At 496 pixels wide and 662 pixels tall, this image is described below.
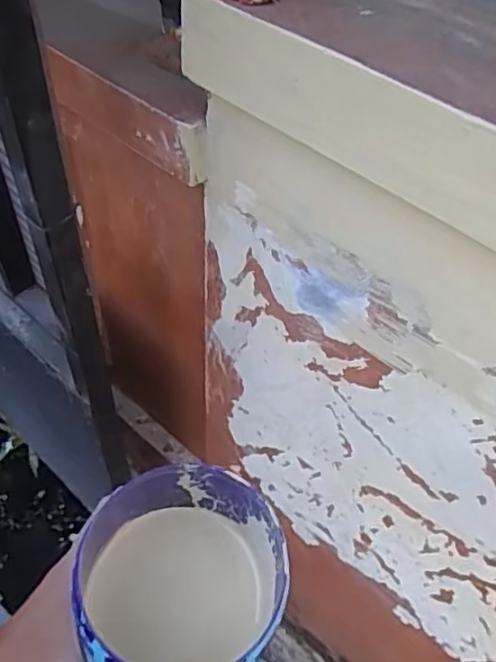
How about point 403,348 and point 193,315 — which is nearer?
point 403,348

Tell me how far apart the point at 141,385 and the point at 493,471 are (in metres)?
0.788

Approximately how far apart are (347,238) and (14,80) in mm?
299

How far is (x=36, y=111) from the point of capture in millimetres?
466

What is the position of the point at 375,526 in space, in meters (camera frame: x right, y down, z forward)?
(0.169, 0.245, 0.802)

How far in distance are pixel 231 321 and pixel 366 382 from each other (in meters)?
0.196

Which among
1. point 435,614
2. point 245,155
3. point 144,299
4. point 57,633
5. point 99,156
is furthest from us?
point 144,299

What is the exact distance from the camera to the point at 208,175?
1.864ft

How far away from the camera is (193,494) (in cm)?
39.2

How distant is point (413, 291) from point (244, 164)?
0.625 feet

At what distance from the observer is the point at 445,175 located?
0.363 metres

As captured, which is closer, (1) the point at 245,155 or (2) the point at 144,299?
(1) the point at 245,155

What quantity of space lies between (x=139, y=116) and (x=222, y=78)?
0.143 metres

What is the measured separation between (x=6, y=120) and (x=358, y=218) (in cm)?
29.9

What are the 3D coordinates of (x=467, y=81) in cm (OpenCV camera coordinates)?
(14.3, -16.2, 34.9)

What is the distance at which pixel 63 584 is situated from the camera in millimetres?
394

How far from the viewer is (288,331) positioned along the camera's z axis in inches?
25.69

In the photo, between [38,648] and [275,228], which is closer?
[38,648]

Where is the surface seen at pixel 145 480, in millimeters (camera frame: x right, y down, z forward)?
(-57, 81, 355)

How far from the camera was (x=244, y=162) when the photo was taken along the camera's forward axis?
519 millimetres

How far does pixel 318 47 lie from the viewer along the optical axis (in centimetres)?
36.3

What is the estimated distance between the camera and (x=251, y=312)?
68.9cm

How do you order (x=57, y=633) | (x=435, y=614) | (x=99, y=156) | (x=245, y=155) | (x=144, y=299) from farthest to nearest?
(x=144, y=299) > (x=435, y=614) > (x=99, y=156) > (x=245, y=155) > (x=57, y=633)
